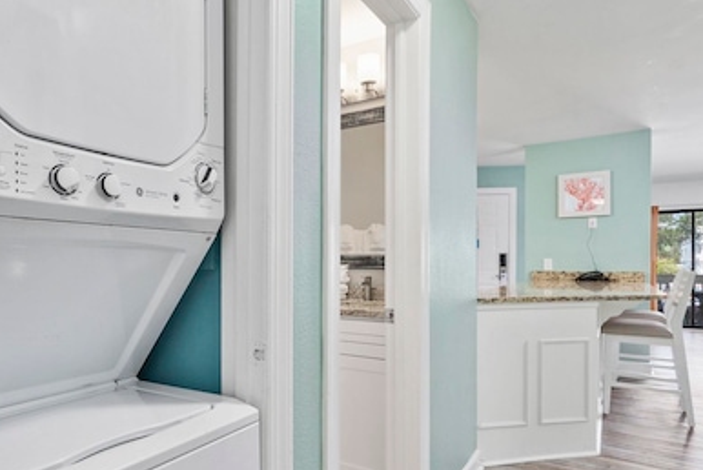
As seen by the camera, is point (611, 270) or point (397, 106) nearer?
point (397, 106)

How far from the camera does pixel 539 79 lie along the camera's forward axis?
409cm

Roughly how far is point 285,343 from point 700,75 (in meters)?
4.30

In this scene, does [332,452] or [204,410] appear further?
[332,452]

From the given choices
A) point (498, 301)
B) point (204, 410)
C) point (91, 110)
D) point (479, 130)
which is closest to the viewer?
point (91, 110)

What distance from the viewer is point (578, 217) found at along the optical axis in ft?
19.2

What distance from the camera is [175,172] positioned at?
82cm

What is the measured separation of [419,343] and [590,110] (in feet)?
12.4

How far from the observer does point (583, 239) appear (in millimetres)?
5851

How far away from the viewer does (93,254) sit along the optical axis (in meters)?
0.74

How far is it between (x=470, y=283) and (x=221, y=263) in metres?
1.97

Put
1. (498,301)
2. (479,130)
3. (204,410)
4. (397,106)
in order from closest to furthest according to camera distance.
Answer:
(204,410) < (397,106) < (498,301) < (479,130)

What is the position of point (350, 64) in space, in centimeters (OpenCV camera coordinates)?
(-4, -103, 314)

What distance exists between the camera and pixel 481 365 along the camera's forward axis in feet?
9.45

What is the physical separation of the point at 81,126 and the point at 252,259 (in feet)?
1.31

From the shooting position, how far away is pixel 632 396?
4.68m

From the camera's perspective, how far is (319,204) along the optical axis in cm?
123

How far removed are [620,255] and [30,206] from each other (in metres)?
5.95

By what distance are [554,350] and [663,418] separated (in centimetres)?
165

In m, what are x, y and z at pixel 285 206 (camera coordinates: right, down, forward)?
(-0.14, -0.05, 1.00)

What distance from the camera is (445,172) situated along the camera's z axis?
2430 mm

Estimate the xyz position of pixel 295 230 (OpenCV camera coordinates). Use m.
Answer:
(-0.13, -0.01, 1.12)

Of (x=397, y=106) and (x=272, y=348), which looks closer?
(x=272, y=348)
